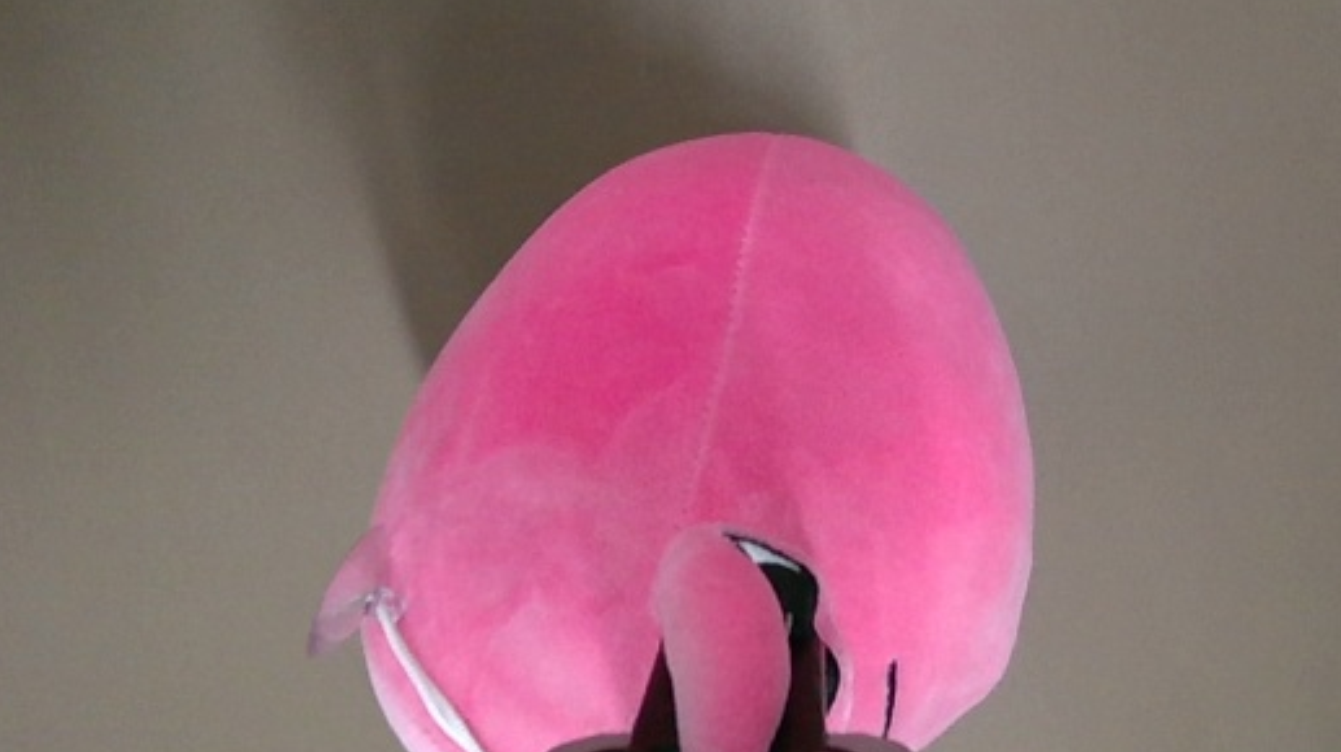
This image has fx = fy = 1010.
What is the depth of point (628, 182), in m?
0.225
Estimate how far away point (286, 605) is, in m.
0.370
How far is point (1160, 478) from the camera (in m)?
0.411
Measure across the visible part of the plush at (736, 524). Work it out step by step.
True span ~ 12.6 cm
Opposite edges: (455, 337), (986, 691)
Apparent span = sqrt((986 - 455)**2 + (691 - 337)**2) = 638 px
